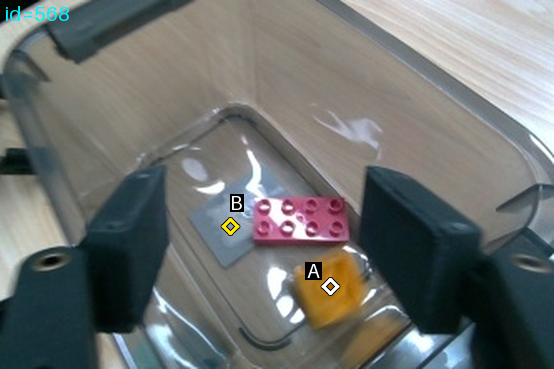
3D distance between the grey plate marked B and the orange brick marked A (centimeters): 8.1
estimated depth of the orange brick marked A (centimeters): 22.1
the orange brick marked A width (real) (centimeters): 4.4
